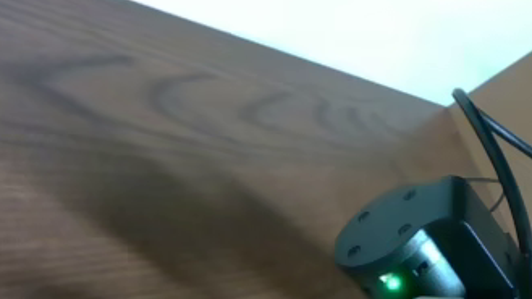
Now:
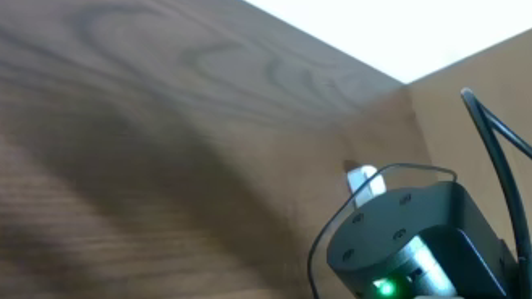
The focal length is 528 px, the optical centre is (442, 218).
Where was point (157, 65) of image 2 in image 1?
[220, 122]
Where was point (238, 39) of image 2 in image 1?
[286, 89]
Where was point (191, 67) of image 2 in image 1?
[249, 119]
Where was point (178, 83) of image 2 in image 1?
[240, 135]
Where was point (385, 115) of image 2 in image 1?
[431, 139]
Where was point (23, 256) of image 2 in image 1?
out of view
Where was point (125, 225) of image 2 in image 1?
[211, 268]
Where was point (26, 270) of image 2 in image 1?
out of view
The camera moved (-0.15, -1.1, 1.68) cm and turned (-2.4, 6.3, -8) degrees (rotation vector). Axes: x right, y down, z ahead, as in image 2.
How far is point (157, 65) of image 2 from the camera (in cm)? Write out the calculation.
In image 1: (220, 122)
Lens distortion: small
Without the rotation = (220, 122) rotated by (2.4, -6.3, 8) degrees = (164, 57)
Parallax in y = 57 - 65 = -8 px, too small to triangulate
Estimated depth ≈ 43.9 cm
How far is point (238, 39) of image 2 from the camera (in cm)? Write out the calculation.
In image 1: (286, 89)
Lens distortion: small
Without the rotation = (286, 89) rotated by (2.4, -6.3, 8) degrees = (241, 34)
Parallax in y = 34 - 39 = -5 px, too small to triangulate
Estimated depth ≈ 56.9 cm
